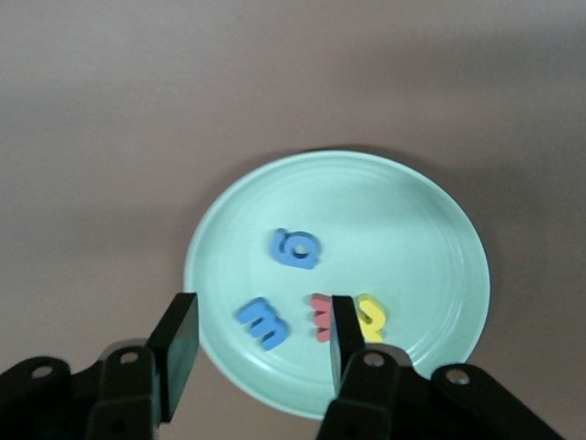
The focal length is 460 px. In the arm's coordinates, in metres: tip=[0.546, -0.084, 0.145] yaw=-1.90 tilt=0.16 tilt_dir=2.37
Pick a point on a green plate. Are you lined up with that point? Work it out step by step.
Green plate: at (407, 214)
Going straight down, the gripper lands at: (291, 199)
Offset right in the image ≈ 0.077 m
Offset up in the image ≈ -0.010 m
Image right, in the arm's axes = (cos(yaw), sin(yaw)) = (cos(-1.90), sin(-1.90)) = (-0.323, -0.946)
Image up, in the arm's axes = (-sin(yaw), cos(yaw)) = (0.946, -0.323)
Move = offset right × image right + offset up × image up = 0.077 × (-0.323, -0.946) + (-0.010) × (0.946, -0.323) = (-0.034, -0.070) m
New position = tip + move = (0.546, -0.084) + (-0.034, -0.070) = (0.512, -0.154) m
Length of the move = √((-0.034)² + (-0.070)²) = 0.078 m
Lined up (within 0.02 m)? 0.078 ≥ 0.02, so no
